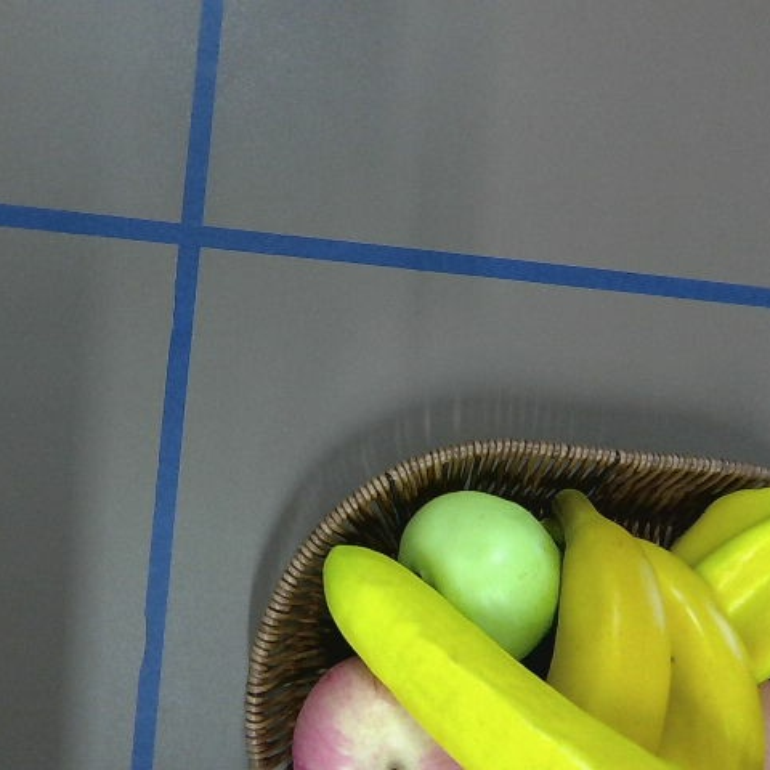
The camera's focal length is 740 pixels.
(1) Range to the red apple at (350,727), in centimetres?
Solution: 28.4 centimetres
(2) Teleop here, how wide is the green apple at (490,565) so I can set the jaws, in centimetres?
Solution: 6.5 centimetres
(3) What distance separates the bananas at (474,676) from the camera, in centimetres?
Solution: 25.8 centimetres
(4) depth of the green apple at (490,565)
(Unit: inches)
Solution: 11.6 inches
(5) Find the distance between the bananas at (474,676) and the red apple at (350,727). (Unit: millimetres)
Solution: 57 millimetres
